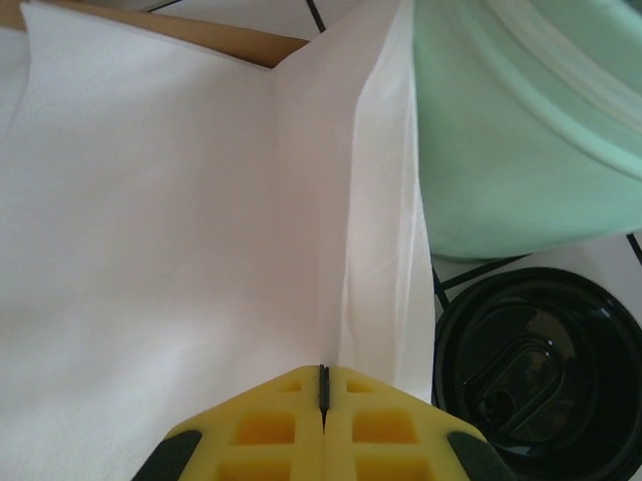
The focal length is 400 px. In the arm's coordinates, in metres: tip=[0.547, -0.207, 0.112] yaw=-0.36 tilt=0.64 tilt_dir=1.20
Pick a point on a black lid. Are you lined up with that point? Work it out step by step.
Black lid: pixel (538, 355)
Where the gripper would land if lowered straight down: (322, 360)
Error right in the image ~ 0.095 m
Error up in the image ~ 0.000 m
Image right, in the arm's axes = (cos(yaw), sin(yaw)) = (cos(-0.36), sin(-0.36)) = (0.936, -0.352)
Image up, in the arm's axes = (-sin(yaw), cos(yaw)) = (0.352, 0.936)
Move = error right * image right + error up * image up = 0.095 * (0.936, -0.352) + 0.000 * (0.352, 0.936) = (0.089, -0.033) m
Target = tip + move = (0.547, -0.207) + (0.089, -0.033) = (0.636, -0.240) m
Distance to move = sqrt(0.089**2 + (-0.033)**2) = 0.095 m
Lined up (within 0.02 m)? 0.095 >= 0.02, so no
